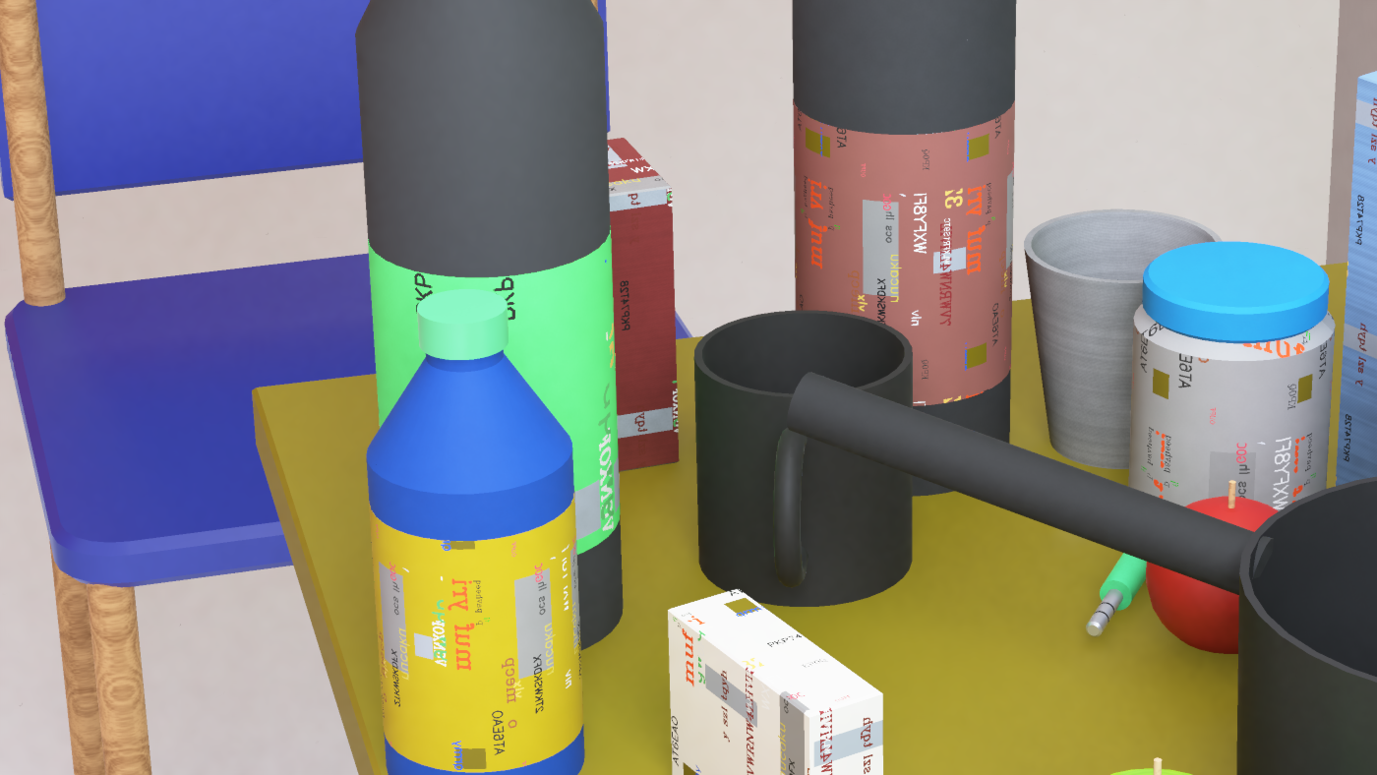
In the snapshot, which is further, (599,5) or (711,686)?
(599,5)

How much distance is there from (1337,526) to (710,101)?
2975mm

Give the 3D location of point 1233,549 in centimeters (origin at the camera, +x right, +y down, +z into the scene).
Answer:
(18.2, 5.4, 120.9)

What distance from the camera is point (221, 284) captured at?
2498 millimetres

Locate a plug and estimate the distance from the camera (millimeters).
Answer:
[1117,591], 1364 millimeters

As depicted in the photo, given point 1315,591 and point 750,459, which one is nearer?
point 1315,591

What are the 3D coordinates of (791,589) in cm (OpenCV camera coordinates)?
(3.9, 7.7, 137.5)

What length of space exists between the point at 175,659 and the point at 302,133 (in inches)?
25.66

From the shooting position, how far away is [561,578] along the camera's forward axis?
4.030ft

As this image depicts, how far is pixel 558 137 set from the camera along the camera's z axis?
4.154 ft

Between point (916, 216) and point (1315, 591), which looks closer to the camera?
point (1315, 591)

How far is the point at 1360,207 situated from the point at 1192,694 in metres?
0.221

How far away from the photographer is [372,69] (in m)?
1.266

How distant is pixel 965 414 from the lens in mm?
1456

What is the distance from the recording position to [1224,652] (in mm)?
1324

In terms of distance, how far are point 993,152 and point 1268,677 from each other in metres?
0.325

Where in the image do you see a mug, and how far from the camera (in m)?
(789,484), 1.322 m

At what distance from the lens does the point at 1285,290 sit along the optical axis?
4.540 ft

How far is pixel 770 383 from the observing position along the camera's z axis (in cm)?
142.5
